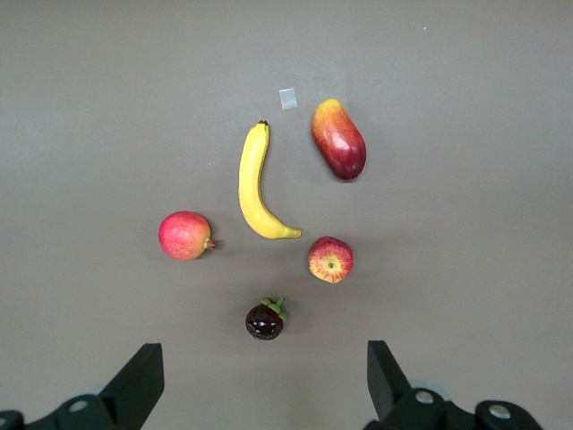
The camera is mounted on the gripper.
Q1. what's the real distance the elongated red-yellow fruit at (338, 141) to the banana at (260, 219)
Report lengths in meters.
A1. Approx. 0.166 meters

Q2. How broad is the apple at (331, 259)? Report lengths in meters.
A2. Approx. 0.067 meters

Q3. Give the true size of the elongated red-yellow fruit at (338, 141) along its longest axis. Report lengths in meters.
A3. Approx. 0.116 meters

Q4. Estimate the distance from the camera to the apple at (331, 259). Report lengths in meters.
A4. Approx. 0.515 meters

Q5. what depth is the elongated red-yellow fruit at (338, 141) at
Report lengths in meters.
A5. Approx. 0.490 meters

